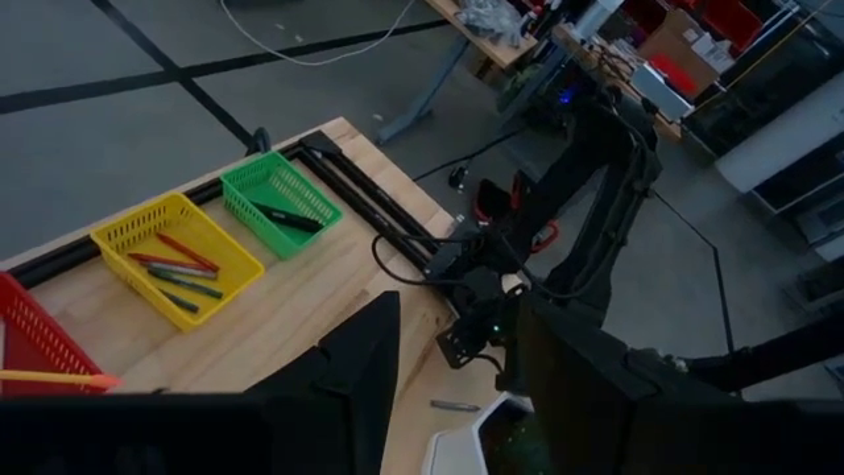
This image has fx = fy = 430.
- Could you tell me how far to the left or right the yellow pencil is from the fingers? Round it.
- left: 29 cm
- In the direction the gripper is pointing, how far off is the yellow pencil? Round it.
- 21 cm
- To aim straight at the yellow pencil, how far up or down in the gripper frame should the gripper travel? Round it.
- down: 19 cm
